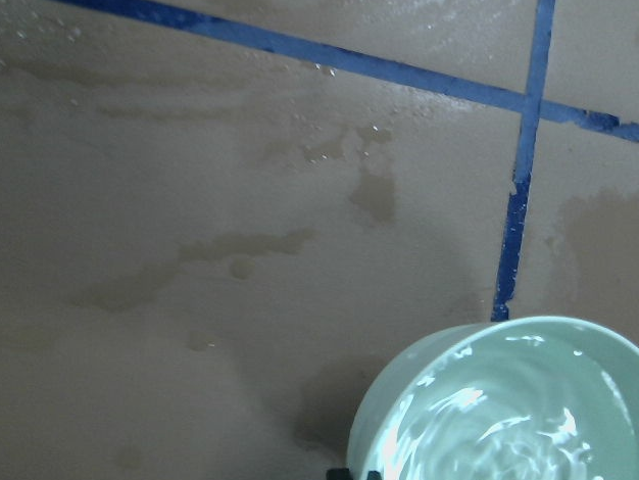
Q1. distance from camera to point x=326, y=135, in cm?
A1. 22.4

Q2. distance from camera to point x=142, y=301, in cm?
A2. 21.0

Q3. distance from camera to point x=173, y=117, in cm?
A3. 21.3

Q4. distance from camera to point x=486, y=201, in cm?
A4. 23.7

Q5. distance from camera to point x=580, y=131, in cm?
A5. 24.5

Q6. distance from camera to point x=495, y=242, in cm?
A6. 23.7

